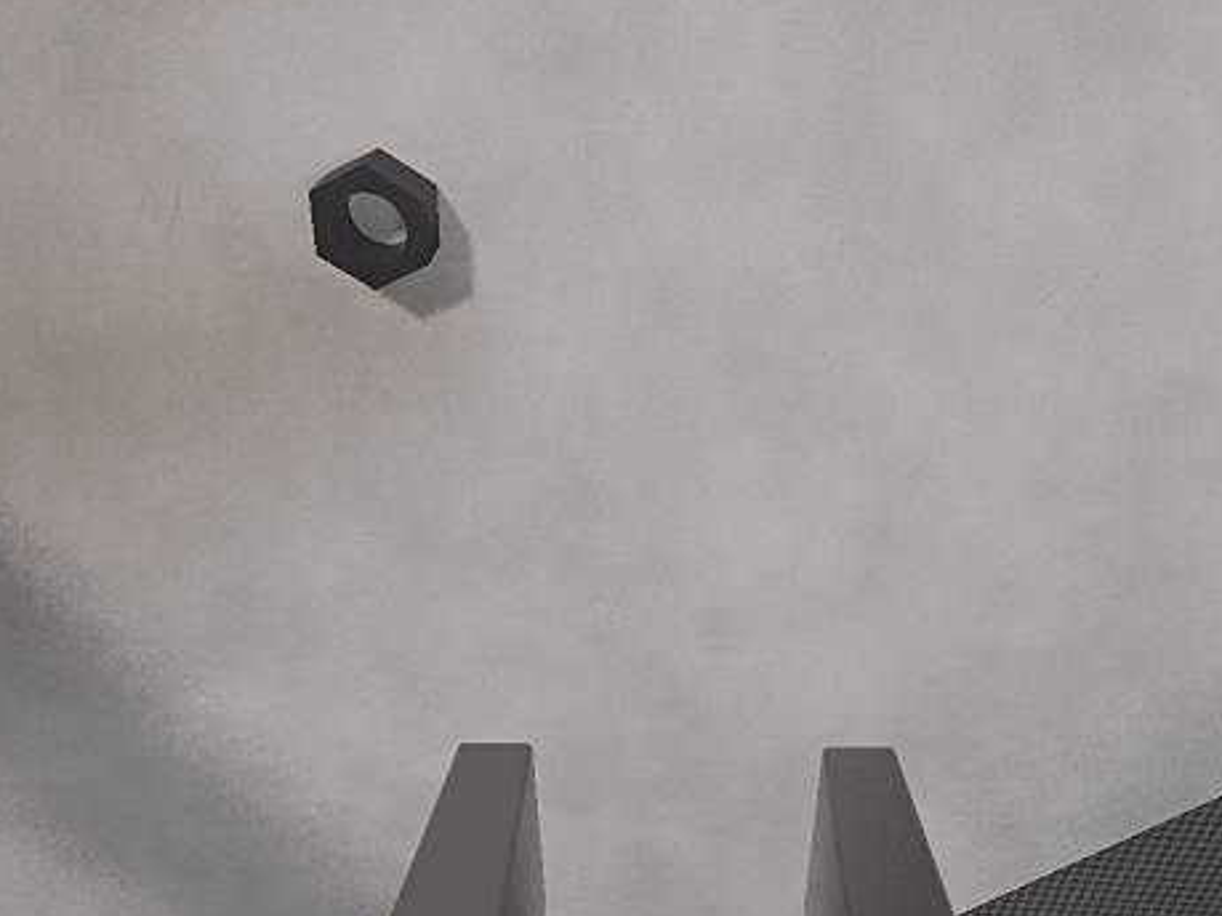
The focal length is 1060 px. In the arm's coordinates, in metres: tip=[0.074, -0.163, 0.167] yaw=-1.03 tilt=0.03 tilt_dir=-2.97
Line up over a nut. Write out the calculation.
Nut: pixel (360, 246)
Going straight down, the gripper lands at: (696, 175)
Offset right in the picture ≈ -0.079 m
Offset up in the picture ≈ -0.017 m
Picture right, in the arm's axes = (cos(yaw), sin(yaw)) = (cos(-1.03), sin(-1.03)) = (0.515, -0.857)
Picture up, in the arm's axes = (-sin(yaw), cos(yaw)) = (0.857, 0.515)
Move = offset right * picture right + offset up * picture up = -0.079 * (0.515, -0.857) + (-0.017) * (0.857, 0.515) = (-0.055, 0.059) m
Target = tip + move = (0.074, -0.163) + (-0.055, 0.059) = (0.019, -0.104) m
Distance to move = sqrt((-0.055)^2 + 0.059^2) = 0.081 m
Lined up before the move (within 0.02 m)? 0.081 >= 0.02, so no
